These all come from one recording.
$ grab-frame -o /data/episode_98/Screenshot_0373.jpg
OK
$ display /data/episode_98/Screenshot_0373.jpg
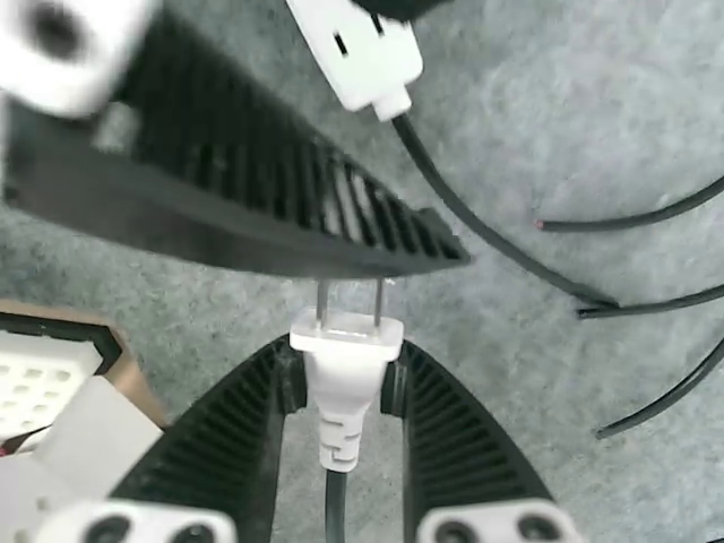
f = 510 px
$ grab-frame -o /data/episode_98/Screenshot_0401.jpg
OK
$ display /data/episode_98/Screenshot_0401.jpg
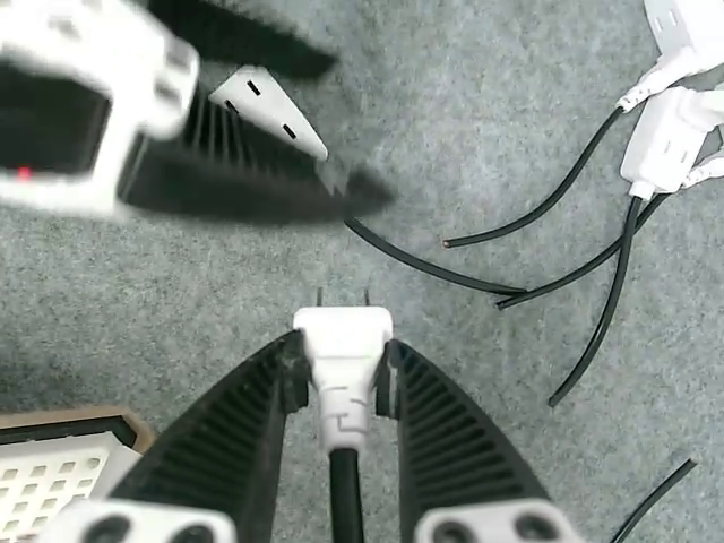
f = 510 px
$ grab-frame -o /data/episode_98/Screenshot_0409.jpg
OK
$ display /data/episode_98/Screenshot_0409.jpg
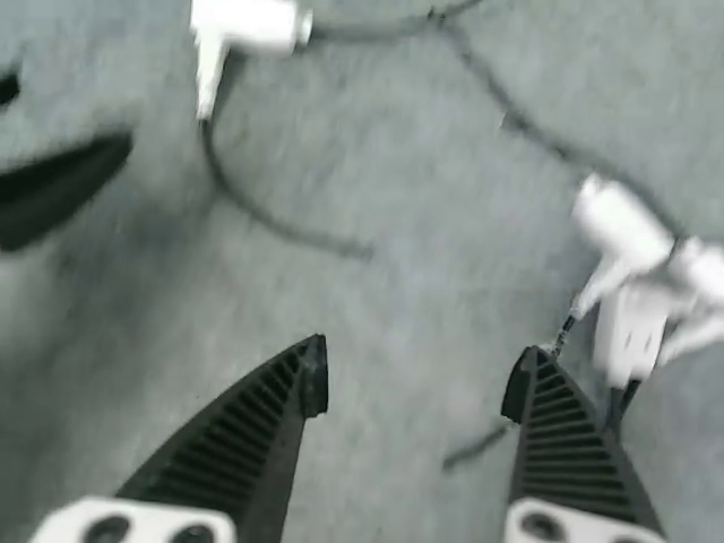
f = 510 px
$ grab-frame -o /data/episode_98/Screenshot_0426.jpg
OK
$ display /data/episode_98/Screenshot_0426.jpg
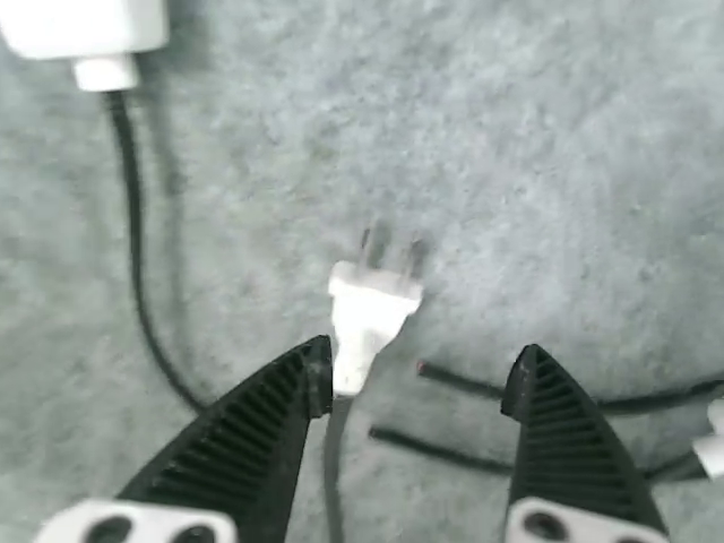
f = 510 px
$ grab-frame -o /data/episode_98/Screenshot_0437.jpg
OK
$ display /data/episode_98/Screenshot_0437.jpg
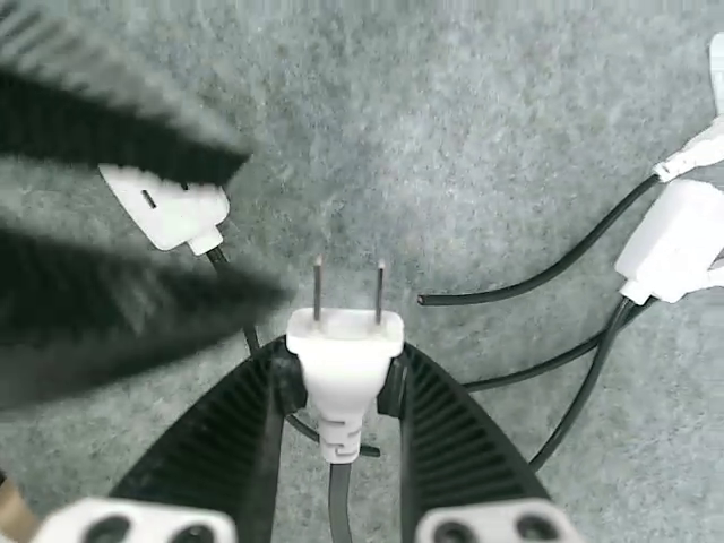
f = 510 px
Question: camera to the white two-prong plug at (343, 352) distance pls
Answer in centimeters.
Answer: That's 11.7 cm.

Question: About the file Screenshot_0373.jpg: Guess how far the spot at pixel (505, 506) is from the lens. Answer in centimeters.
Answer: The camera is 7.8 cm from the spot at pixel (505, 506).

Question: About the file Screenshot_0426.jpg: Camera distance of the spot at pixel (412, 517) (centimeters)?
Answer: Approximately 20.4 cm.

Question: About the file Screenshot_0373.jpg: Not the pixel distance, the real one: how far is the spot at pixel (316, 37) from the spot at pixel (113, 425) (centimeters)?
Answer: About 15.0 cm apart.

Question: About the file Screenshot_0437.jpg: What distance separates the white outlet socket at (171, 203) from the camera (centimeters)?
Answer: Approximately 18.0 cm.

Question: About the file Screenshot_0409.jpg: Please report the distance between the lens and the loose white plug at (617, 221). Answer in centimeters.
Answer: 26.6 cm, roughly.

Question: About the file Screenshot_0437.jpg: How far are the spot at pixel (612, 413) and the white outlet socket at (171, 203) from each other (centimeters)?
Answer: approx 24.6 cm

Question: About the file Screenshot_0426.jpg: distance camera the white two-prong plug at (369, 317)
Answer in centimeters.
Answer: Maybe 15.5 cm.

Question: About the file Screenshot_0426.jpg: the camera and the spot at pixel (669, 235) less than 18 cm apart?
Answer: Yes.

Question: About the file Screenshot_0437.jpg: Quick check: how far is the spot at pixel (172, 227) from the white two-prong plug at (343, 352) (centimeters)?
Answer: Best guess: 9.7 cm.

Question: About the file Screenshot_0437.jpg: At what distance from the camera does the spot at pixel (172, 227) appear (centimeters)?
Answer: That's 18.3 cm.

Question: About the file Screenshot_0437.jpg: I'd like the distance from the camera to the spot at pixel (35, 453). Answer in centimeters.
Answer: 21.1 cm or so.

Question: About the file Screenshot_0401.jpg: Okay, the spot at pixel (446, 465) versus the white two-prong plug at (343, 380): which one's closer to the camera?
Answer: Should be the spot at pixel (446, 465).

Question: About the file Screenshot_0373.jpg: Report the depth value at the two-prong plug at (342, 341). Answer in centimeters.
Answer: The camera is 12.3 cm from the two-prong plug at (342, 341).

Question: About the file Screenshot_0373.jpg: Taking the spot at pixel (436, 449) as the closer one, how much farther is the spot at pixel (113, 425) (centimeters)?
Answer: Roughly 9.1 cm.

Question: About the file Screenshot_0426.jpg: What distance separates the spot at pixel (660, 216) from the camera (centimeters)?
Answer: Maybe 13.8 cm.

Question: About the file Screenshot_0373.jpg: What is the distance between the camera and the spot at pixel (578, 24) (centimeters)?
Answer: It's about 18.2 cm away.

